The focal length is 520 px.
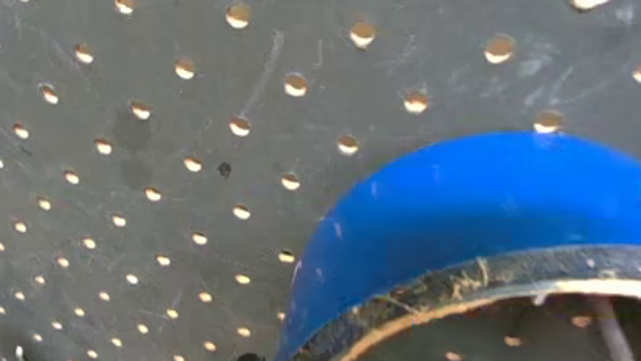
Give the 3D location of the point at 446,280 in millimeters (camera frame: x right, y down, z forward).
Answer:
(16, 13, 65)

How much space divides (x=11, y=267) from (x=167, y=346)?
2.47 inches

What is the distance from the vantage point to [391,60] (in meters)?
0.111

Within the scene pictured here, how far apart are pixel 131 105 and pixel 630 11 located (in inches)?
4.28

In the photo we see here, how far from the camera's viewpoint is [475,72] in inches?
4.31

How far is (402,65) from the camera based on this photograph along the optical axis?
4.37 inches

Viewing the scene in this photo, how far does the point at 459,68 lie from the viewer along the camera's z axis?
109 millimetres

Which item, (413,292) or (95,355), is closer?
(413,292)

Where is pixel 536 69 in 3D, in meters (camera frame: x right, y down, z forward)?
(0.043, -0.022, 0.107)

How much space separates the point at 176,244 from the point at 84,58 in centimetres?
5.8

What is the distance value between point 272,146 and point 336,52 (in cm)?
3.0

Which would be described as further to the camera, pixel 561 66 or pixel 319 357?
pixel 561 66

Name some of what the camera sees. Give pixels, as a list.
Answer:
- blue tape roll [492,215]

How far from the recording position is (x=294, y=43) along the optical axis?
0.365 ft

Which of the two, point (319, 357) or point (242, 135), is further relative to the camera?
point (242, 135)

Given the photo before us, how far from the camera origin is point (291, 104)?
0.392 feet

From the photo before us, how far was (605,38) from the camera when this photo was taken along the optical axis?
101 millimetres

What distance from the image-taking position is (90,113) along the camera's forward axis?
5.15 inches
